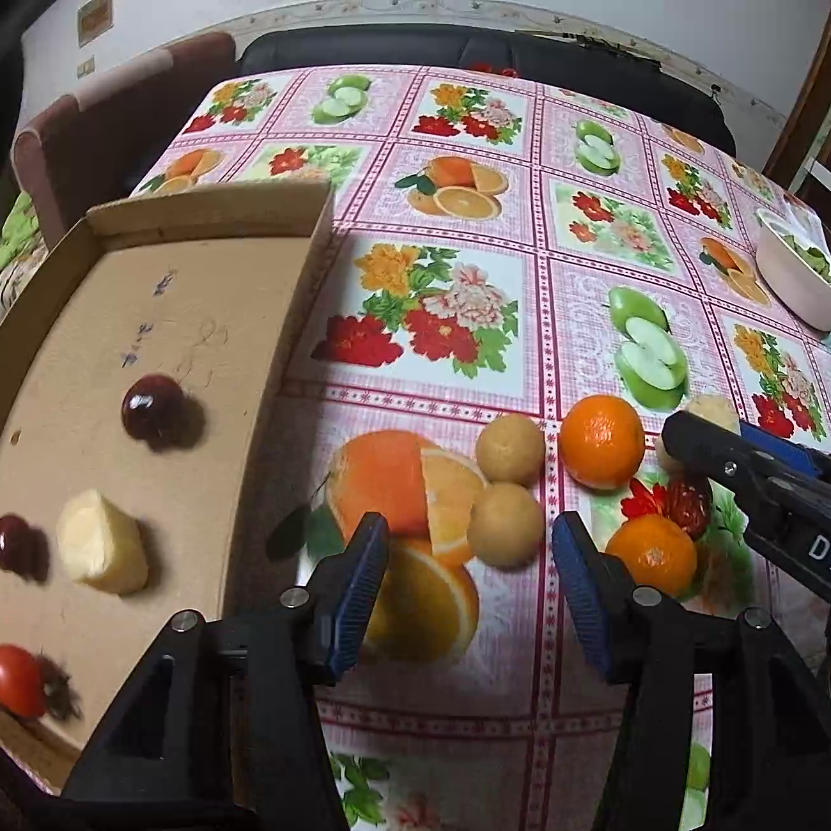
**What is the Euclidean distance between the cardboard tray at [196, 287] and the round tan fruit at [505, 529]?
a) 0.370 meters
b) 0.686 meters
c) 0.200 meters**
c)

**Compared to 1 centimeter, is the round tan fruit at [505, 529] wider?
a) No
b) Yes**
b)

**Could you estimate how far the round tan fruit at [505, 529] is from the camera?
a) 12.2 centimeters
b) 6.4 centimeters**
a)

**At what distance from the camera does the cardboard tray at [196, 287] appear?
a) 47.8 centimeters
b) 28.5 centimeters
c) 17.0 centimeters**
c)

